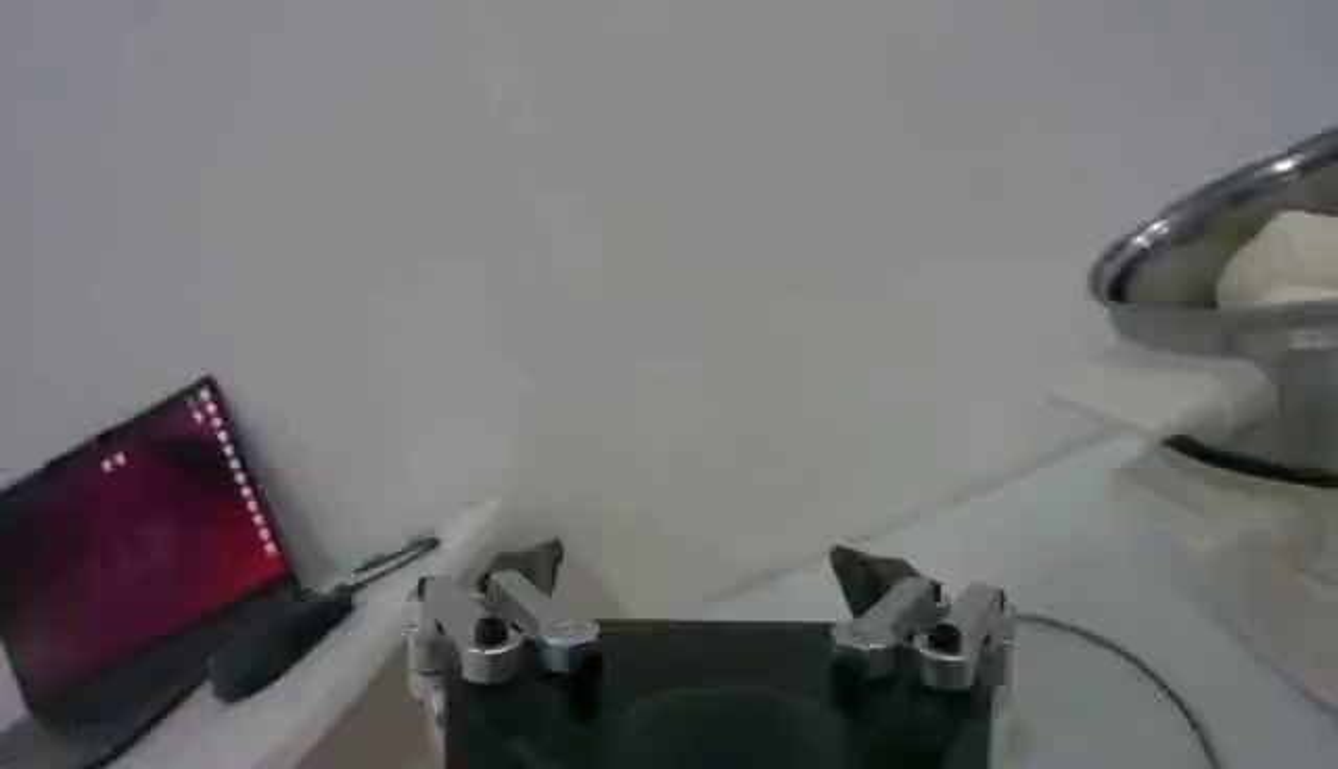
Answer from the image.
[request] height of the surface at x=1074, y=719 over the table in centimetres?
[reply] It's 0.0 cm up.
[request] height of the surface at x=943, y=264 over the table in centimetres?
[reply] It's 21.4 cm up.
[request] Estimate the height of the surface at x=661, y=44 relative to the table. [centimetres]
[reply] Its height is 50.3 cm.
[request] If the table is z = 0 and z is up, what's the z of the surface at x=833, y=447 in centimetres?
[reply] It's 10.0 cm up.
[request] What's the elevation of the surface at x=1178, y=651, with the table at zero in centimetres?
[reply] Its height is 0.0 cm.
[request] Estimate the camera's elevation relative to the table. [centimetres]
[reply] The camera is at 34.7 cm.
